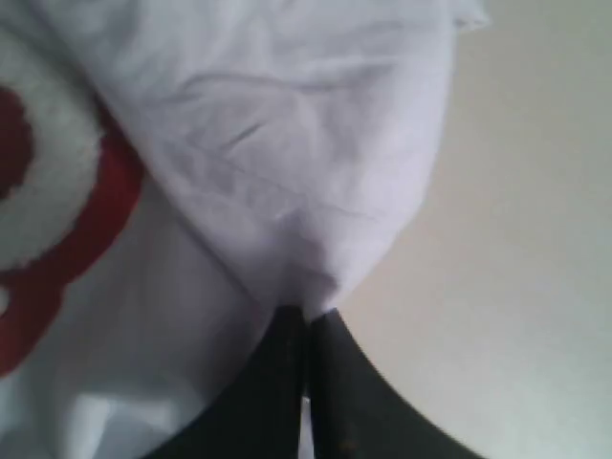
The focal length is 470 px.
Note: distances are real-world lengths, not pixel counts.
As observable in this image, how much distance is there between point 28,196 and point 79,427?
63 millimetres

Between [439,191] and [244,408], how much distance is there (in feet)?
0.392

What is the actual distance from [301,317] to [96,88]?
3.41 inches

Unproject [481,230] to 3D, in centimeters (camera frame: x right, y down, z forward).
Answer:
(6.6, 0.8, 17.6)

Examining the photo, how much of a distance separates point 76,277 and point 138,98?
0.054 m

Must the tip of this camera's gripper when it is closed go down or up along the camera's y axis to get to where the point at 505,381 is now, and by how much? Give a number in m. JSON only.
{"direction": "down", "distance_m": 0.032}

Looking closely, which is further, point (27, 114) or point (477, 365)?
point (477, 365)

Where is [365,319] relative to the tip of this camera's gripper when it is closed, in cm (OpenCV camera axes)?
(2.1, 0.5, 4.0)

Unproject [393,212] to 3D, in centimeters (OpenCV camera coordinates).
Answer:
(3.0, 0.1, 16.1)

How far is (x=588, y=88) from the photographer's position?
0.639 ft

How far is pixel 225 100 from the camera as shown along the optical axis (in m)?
0.144

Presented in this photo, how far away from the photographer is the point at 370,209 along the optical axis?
156mm

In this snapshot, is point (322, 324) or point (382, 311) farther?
point (382, 311)

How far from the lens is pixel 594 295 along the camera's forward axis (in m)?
0.194

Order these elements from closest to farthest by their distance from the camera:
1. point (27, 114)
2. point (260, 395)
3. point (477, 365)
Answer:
point (260, 395), point (27, 114), point (477, 365)

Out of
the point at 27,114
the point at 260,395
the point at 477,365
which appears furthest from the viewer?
the point at 477,365

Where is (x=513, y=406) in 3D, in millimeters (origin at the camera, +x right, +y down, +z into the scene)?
(79, 74, 180)

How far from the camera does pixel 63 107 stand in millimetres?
129

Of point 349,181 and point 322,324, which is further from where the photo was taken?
point 349,181

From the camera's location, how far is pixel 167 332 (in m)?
0.134

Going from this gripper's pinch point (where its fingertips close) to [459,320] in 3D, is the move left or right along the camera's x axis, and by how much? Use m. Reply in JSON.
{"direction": "right", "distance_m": 0.057}

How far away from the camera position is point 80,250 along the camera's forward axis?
0.132m

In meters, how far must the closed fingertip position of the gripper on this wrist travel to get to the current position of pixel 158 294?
0.045

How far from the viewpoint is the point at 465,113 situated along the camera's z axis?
0.575ft

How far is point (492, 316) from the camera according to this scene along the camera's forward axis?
177 millimetres

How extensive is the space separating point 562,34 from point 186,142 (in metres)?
0.156

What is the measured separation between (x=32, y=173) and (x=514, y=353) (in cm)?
17.3
